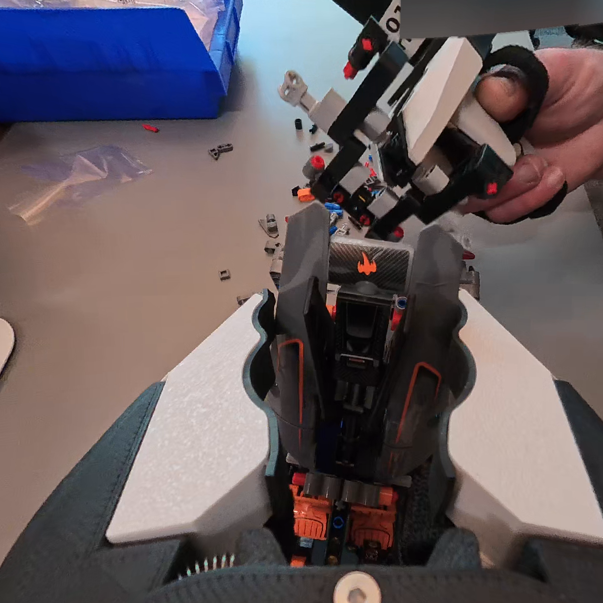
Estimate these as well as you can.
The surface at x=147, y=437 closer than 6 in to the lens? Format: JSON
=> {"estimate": true}
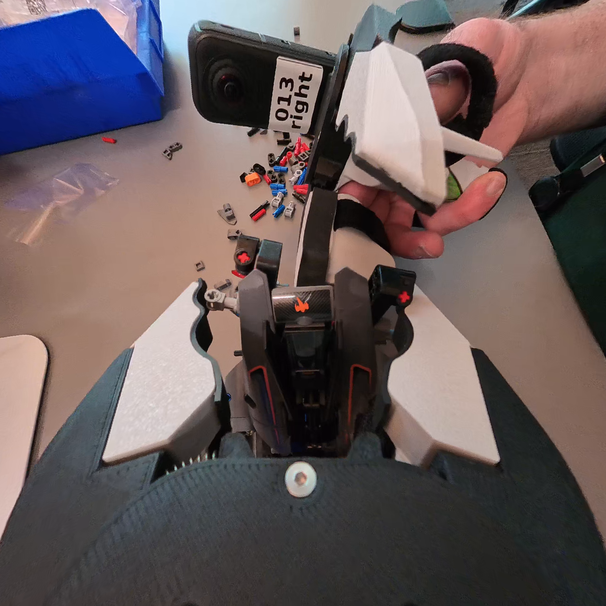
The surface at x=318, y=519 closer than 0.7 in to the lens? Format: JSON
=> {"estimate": false}
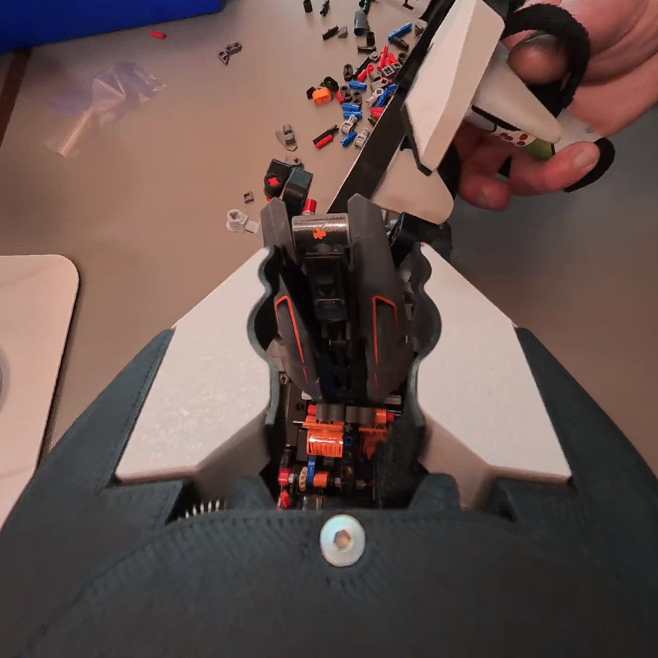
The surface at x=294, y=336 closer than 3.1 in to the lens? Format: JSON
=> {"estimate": false}
